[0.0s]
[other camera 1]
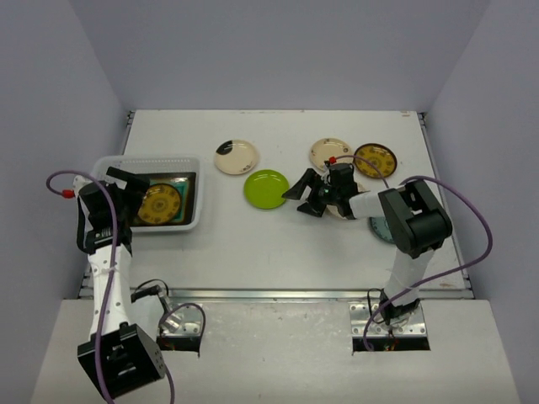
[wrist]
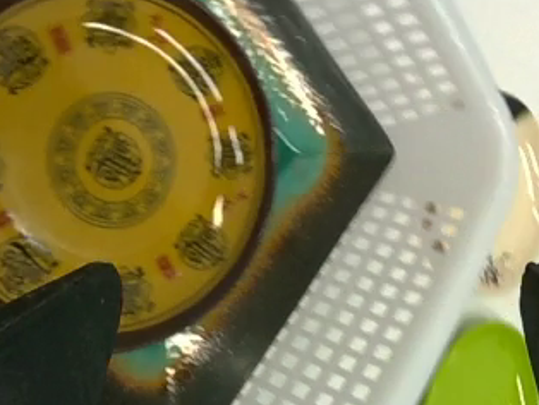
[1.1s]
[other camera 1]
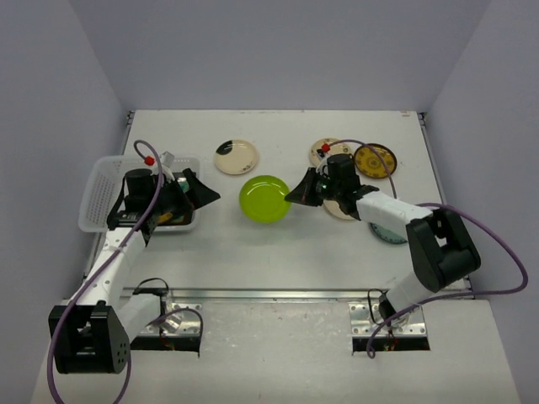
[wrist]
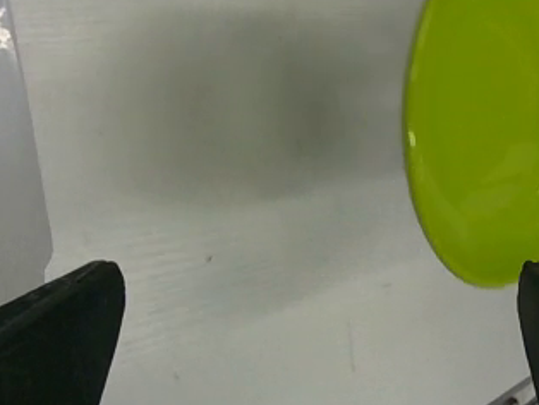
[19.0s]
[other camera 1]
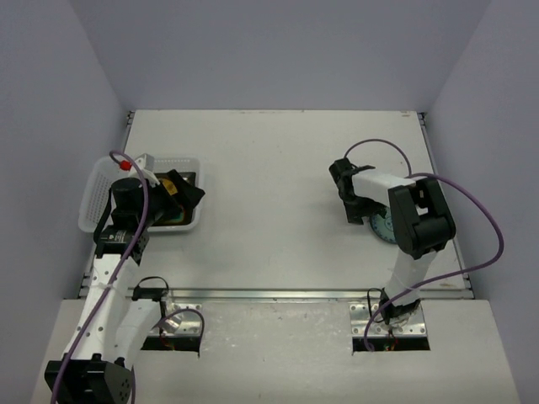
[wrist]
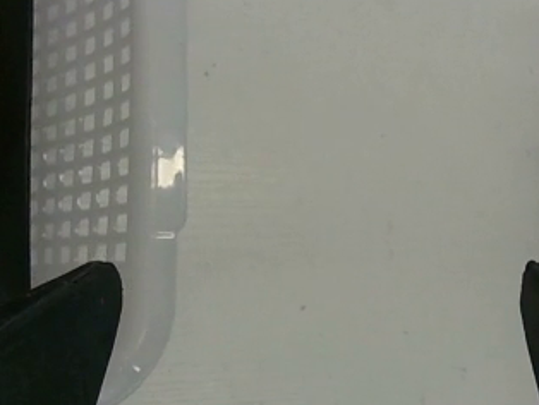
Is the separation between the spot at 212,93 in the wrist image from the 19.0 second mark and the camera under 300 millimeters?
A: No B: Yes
A
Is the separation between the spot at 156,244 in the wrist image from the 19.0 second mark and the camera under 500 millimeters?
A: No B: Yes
B
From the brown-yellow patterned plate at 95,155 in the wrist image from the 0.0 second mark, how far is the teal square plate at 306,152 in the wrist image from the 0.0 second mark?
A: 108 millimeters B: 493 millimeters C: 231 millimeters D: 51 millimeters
A
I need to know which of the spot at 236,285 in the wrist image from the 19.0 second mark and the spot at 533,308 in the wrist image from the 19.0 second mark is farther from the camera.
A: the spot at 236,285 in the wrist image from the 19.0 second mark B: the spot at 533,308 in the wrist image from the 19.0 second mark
A
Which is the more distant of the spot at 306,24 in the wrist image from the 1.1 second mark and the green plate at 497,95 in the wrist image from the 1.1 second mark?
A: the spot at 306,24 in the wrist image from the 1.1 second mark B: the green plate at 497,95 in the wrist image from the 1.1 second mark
A
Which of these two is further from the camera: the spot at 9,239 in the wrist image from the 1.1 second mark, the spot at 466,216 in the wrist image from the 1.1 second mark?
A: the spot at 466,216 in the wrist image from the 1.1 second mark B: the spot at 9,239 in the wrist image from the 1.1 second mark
A
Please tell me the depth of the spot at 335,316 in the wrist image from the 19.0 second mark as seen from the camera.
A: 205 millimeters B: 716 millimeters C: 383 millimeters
C
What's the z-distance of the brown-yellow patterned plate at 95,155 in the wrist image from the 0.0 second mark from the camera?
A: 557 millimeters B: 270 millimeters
B
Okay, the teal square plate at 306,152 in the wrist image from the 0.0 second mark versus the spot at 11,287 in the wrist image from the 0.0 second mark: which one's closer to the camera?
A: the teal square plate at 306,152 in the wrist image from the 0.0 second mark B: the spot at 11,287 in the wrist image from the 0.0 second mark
B
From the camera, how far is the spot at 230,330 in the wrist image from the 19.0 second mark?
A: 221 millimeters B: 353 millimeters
B
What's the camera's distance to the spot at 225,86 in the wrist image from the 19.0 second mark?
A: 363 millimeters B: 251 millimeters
A
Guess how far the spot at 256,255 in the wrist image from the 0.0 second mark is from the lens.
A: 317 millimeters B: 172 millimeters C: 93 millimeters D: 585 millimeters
A
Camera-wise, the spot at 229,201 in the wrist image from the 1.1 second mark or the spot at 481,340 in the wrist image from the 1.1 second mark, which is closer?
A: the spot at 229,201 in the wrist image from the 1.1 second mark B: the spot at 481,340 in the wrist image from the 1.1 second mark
A
